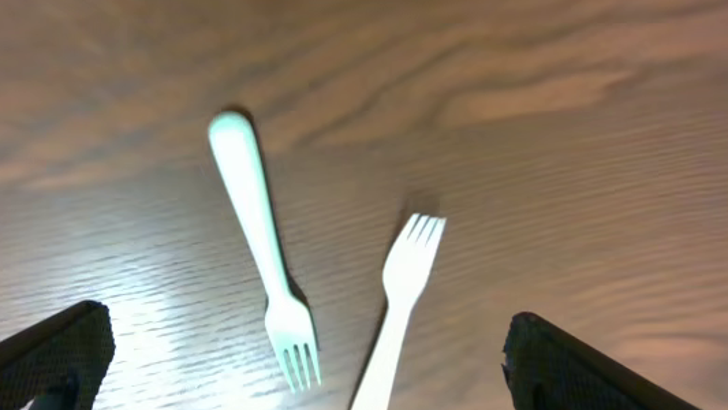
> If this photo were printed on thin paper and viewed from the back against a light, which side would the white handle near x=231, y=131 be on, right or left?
right
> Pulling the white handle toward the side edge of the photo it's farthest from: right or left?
right
